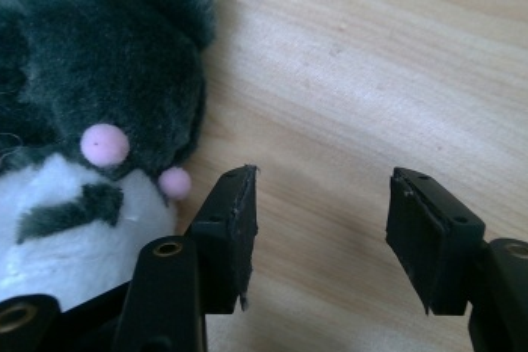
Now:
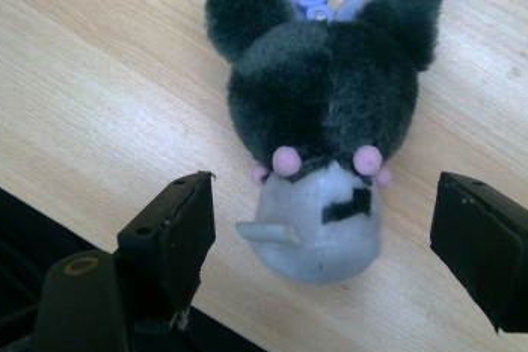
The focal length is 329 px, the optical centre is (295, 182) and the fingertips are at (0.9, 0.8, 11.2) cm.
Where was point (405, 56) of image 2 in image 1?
[159, 19]
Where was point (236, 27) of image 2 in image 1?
out of view
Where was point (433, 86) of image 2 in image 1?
[247, 75]
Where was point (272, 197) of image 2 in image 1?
out of view
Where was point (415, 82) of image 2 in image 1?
[194, 56]
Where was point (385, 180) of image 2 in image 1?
[176, 183]
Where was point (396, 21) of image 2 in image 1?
out of view
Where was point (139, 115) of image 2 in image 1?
out of view
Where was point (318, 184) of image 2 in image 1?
[17, 186]
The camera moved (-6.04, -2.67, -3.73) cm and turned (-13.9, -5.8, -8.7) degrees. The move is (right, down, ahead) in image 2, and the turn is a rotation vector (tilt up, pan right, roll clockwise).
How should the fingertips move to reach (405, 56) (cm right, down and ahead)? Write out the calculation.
Match in image 1: (159, 19)
Lens distortion: small
Corrected for the turn = (159, 19) rotated by (13.9, 5.8, 8.7) degrees = (212, -108)
Parallax in x = 212 - 405 = -193 px
Pixels from centre = 212 - 295 = -83 px
Depth = (focal length · move right - pixels from centre · move ahead) / parallax = (329 · (-6.04) - (-83) · (-3.73)) / (-193) = (-1987.16 - 309.59) / (-193) = -2296.75 / (-193) = 11.9 cm
Right of the camera = (x - centre x) · depth / focal length = (405 - 295) · 11.9 / 329 = 4.0 cm
Down from the camera = (y - centre y) · depth / focal length = (56 - 182) · 11.9 / 329 = -4.6 cm
From the fingertips = (right, down, depth) - fingertips = (4.0, -4.6, 11.9) - (0.9, 0.8, 11.2) = (3.1, -5.4, 0.7) cm
If I closed now, would that point be between the fingertips? no
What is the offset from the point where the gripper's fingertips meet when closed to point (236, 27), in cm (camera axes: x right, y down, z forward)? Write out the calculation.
Match in image 1: out of view, so can't triangulate
Depth ≈ 11.8 cm
Right of the camera = (x - centre x) · depth / focal length = (236 - 295) · 11.8 / 329 = -2.1 cm
Down from the camera = (y - centre y) · depth / focal length = (27 - 182) · 11.8 / 329 = -5.6 cm
From the fingertips = (right, down, depth) - fingertips = (-2.1, -5.6, 11.8) - (0.9, 0.8, 11.2) = (-3.0, -6.4, 0.6) cm
If I closed now, would that point be between the fingertips? no
